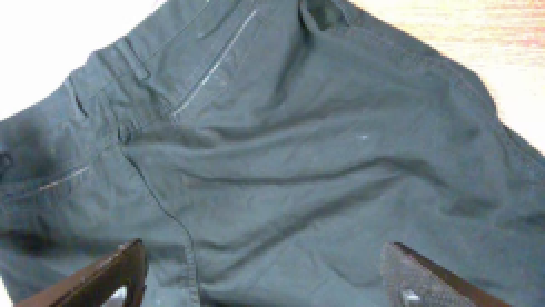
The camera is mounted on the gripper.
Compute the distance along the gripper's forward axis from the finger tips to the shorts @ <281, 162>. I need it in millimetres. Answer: 157 mm
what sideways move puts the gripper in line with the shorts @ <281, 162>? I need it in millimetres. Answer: 10 mm right
